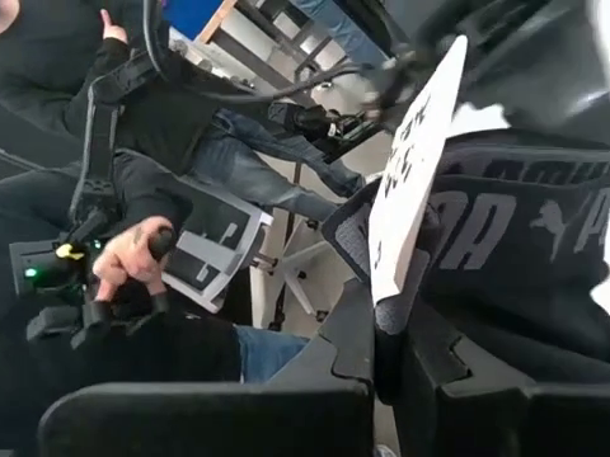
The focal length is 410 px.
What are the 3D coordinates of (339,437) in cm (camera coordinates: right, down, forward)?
(0.3, 1.8, 3.4)

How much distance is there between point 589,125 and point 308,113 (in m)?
0.678

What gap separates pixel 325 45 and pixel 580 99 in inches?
117.86

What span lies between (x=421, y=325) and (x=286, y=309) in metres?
2.178

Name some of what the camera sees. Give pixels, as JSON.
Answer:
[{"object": "tag", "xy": [417, 158]}]

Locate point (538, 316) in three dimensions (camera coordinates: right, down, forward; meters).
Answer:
(0.087, 0.033, 0.145)

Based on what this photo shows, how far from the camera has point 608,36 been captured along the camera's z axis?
0.489 metres

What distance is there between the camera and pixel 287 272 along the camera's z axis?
7.423ft

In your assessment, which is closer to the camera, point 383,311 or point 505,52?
point 383,311

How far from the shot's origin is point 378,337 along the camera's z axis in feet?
0.262

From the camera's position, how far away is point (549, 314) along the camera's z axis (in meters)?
0.147

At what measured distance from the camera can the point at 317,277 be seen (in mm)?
2139

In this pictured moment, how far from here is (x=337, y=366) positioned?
0.203ft

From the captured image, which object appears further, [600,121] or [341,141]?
[341,141]

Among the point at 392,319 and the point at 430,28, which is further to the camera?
the point at 430,28

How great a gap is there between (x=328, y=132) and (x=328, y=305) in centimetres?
126.0

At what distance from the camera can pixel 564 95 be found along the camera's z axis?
0.170 meters

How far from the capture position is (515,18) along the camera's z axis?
0.538ft
